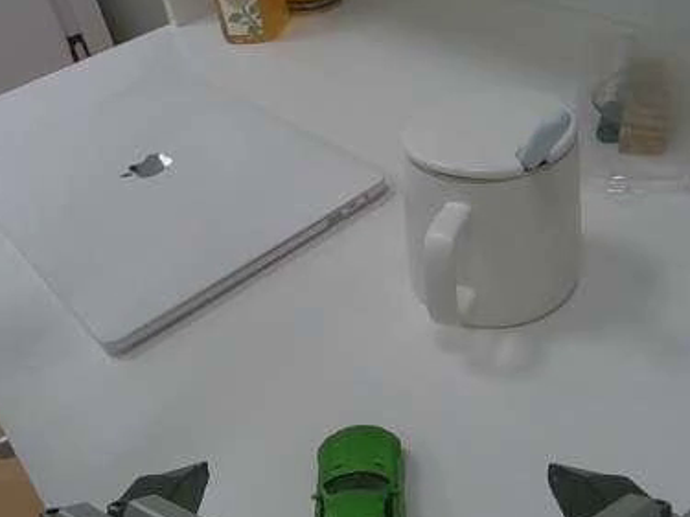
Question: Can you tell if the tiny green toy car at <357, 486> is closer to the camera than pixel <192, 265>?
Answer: Yes.

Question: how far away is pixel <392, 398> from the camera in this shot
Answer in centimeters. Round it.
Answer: 35 centimeters.

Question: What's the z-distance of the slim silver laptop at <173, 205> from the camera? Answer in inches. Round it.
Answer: 20 inches.

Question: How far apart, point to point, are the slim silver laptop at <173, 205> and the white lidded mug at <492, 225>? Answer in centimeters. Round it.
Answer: 25 centimeters.

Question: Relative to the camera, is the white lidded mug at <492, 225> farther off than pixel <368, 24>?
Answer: No.

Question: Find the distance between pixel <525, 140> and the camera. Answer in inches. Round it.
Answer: 13 inches.

